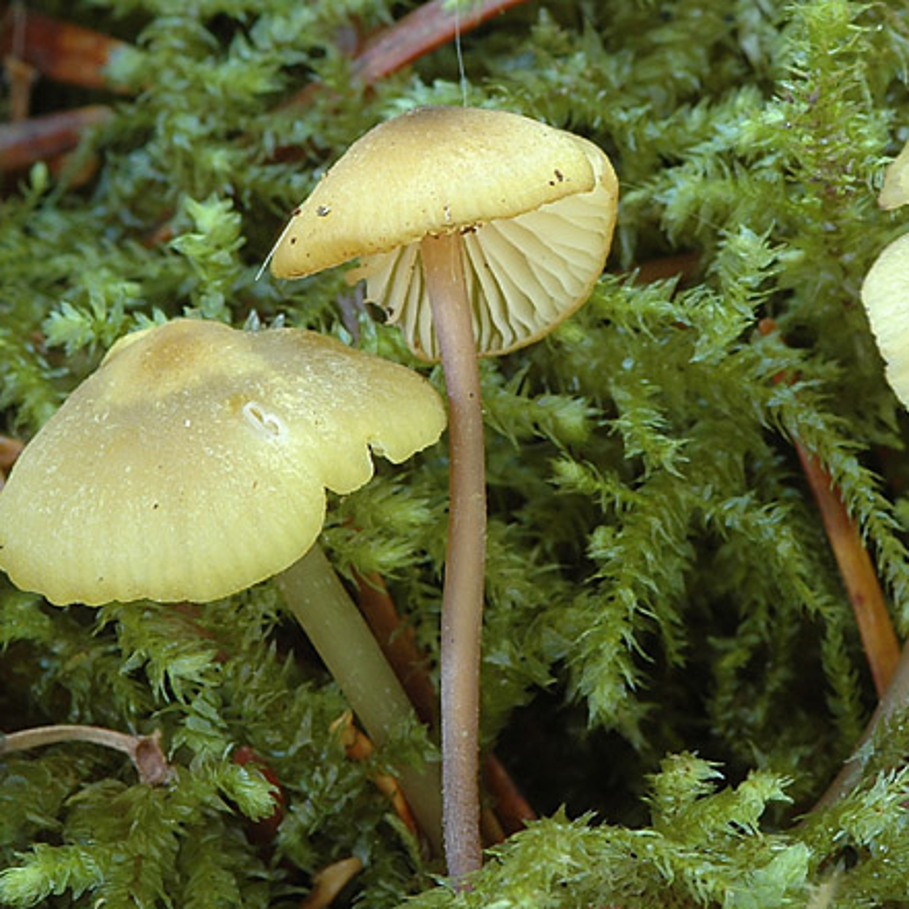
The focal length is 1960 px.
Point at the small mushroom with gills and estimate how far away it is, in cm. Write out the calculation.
Pixel: (462, 299)
Edges: (462, 108), (462, 881)
Span in the image = 881 - 108 = 773 px
Actual span ≈ 3.3 cm
Depth = focal length × actual span / span in the image = 1960 × 3.3 / 773 = 8.4 cm
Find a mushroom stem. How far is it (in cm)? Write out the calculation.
Pixel: (458, 551)
Edges: (452, 236), (464, 885)
Span in the image = √((464 - 452)² + (885 - 236)²) = 649 px
Actual span ≈ 2.8 cm
Depth = focal length × actual span / span in the image = 1960 × 2.8 / 649 = 8.5 cm
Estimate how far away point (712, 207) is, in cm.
9.7
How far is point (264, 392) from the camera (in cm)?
8.0
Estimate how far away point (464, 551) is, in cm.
8.4
